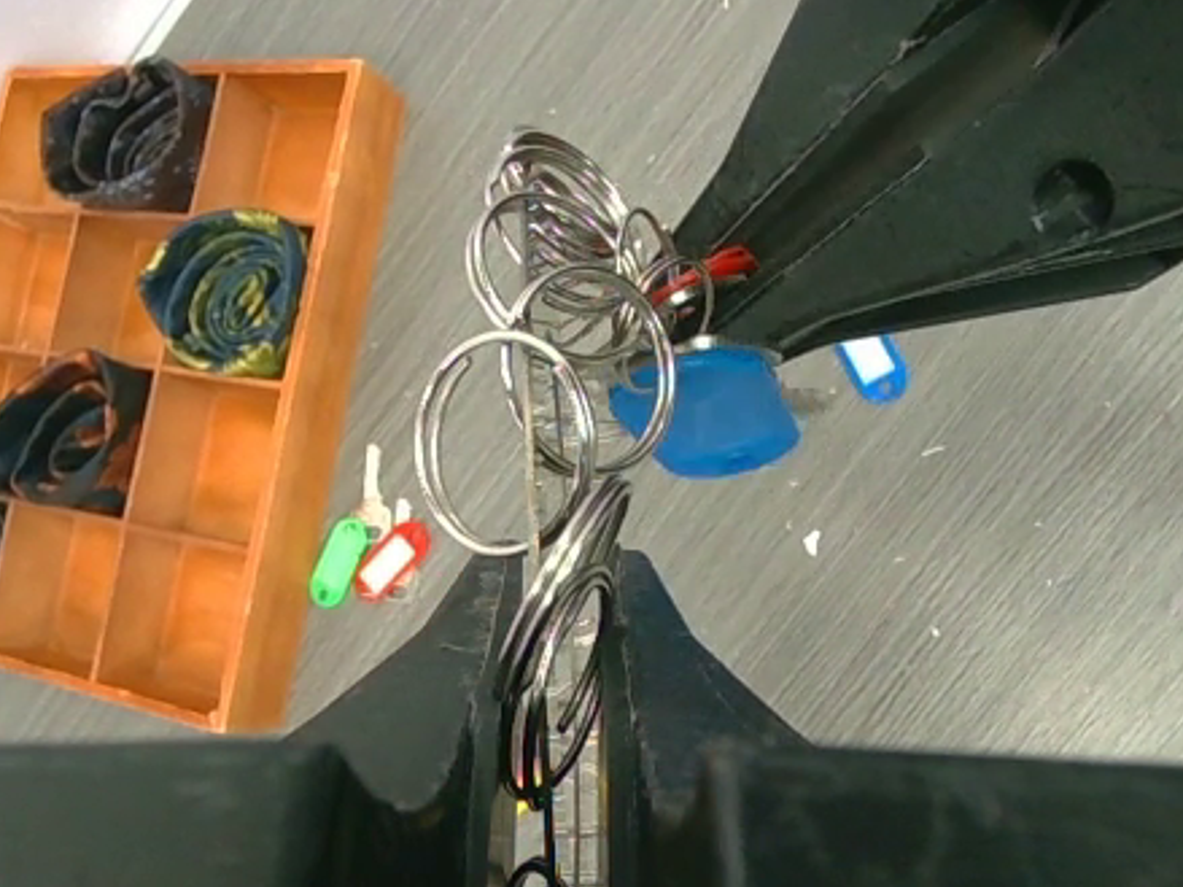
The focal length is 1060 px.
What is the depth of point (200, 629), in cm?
57.8
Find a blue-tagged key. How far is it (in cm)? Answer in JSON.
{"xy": [874, 362], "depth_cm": 46.7}
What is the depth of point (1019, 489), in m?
0.440
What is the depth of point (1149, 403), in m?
0.427
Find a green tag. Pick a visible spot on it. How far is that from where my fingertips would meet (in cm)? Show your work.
Where the fingertips would meet: at (550, 567), depth: about 14.9 cm
Green tag: at (346, 543), depth: about 55.2 cm
Forward = object depth - fingertip depth = 55.2 - 14.9 = 40.3 cm
Right of the fingertips: about -11.3 cm
Down from the fingertips: about 3.3 cm
Straight-line distance = sqrt(forward^2 + right^2 + down^2) = sqrt(40.3^2 + (-11.3)^2 + 3.3^2) = 42.0 cm
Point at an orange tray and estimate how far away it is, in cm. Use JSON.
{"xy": [168, 610], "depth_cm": 58.4}
